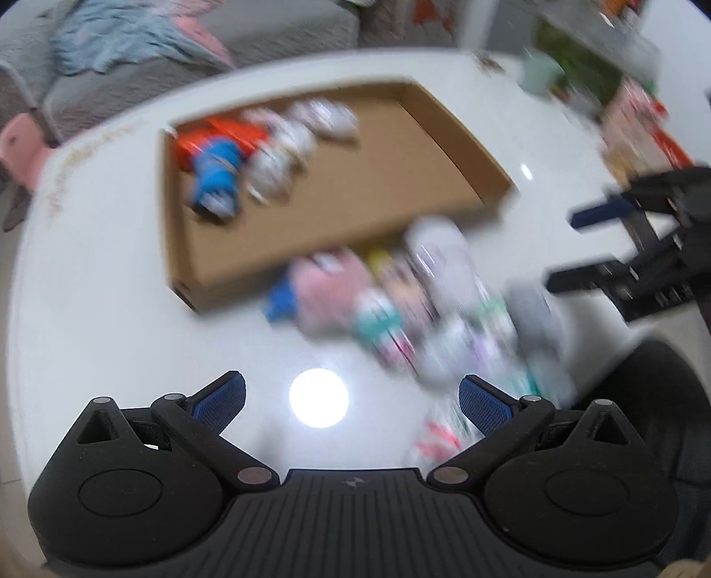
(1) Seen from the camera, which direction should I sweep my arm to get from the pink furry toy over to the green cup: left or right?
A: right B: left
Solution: A
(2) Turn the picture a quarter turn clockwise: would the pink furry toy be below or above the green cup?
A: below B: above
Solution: B
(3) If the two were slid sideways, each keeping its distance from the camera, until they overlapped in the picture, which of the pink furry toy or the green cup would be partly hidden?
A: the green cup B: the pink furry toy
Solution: A
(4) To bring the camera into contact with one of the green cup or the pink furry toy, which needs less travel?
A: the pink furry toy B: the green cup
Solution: A
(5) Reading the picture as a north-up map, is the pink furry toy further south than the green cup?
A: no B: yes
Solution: B
